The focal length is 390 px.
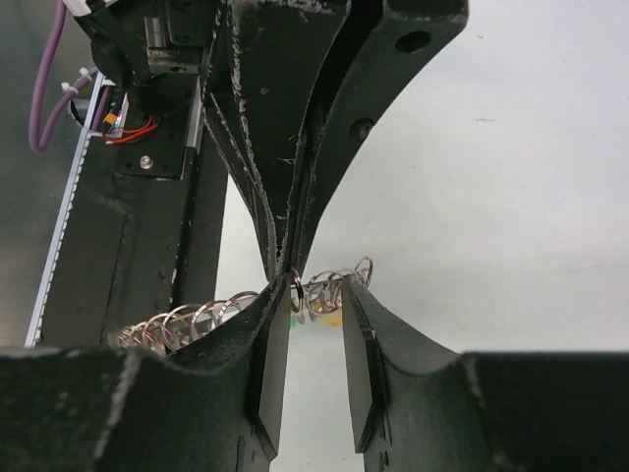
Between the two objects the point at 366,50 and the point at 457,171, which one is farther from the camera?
the point at 457,171

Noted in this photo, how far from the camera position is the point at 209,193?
0.433m

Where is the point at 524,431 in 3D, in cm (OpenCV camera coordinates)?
(1.6, 1.5, 3.0)

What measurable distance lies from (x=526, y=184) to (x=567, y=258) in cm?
9.8

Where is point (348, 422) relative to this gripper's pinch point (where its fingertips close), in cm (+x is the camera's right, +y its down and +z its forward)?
(2.9, 15.8, 21.5)

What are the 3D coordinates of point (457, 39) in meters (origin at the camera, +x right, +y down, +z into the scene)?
(0.192, -0.276, 0.529)

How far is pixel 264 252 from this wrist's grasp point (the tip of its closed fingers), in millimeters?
28

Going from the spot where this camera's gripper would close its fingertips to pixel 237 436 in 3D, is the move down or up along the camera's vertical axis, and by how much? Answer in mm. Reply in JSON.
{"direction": "down", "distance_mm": 16}

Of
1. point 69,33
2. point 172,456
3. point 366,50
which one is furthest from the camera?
point 69,33

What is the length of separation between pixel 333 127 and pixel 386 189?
34.6 centimetres

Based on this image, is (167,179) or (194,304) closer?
(194,304)

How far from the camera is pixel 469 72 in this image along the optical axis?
51.3 cm

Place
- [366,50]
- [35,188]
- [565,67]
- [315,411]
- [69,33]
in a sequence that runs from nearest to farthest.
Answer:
[366,50]
[315,411]
[35,188]
[69,33]
[565,67]

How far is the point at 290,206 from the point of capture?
13.7cm

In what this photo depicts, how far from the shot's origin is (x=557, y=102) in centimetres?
50.8

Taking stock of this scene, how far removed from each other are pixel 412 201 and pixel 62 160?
1.311 feet

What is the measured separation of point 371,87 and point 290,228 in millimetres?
63

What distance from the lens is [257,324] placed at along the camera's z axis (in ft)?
0.308

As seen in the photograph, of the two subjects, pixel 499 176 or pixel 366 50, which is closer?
pixel 366 50

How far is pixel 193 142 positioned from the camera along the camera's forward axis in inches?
17.58

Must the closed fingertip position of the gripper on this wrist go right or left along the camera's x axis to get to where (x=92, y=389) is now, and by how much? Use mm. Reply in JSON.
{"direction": "left", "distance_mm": 18}

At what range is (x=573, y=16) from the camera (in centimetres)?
56.0

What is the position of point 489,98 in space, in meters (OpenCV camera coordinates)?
(0.225, -0.184, 0.502)

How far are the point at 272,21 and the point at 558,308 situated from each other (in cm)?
45.0

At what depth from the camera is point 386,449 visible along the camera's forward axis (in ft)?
0.205

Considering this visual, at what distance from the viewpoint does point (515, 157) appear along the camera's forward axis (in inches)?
18.72

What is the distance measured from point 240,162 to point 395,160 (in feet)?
1.099
